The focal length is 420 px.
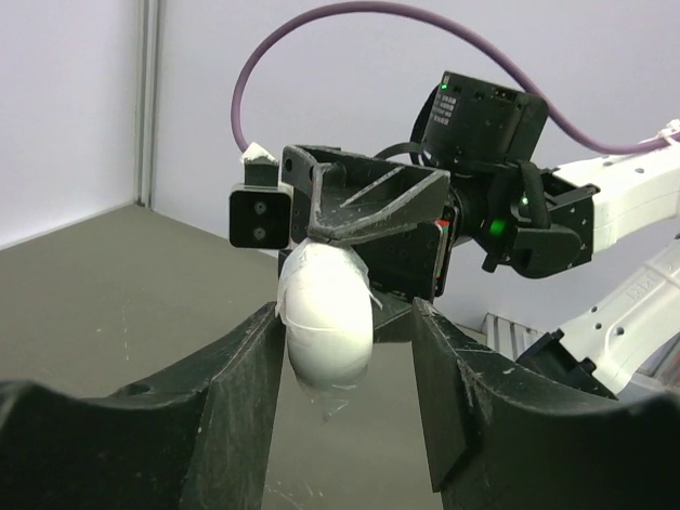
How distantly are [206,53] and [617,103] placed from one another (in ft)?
2.19

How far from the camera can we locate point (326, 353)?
112mm

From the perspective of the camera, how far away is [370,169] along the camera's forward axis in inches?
8.35

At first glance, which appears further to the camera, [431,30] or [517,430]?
[431,30]

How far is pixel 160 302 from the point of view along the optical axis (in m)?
0.58

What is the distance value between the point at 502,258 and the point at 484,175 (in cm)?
5.9

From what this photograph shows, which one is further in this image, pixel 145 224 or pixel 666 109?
pixel 145 224

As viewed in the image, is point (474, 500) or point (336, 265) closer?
point (474, 500)

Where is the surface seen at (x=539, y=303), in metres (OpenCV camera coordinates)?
(0.350, 0.085, 0.735)

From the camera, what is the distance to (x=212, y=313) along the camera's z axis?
586 mm

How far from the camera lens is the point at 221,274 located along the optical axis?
2.229ft

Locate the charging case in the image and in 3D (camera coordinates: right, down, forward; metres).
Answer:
(325, 321), at (-0.004, 0.017, 0.111)

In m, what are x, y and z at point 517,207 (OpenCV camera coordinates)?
(0.121, -0.032, 0.286)

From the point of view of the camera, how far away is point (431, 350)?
112 mm

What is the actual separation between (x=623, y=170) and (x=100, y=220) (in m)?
0.77

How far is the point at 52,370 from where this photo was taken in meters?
0.44

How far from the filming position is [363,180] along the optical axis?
0.22 meters

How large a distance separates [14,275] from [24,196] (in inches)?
6.01
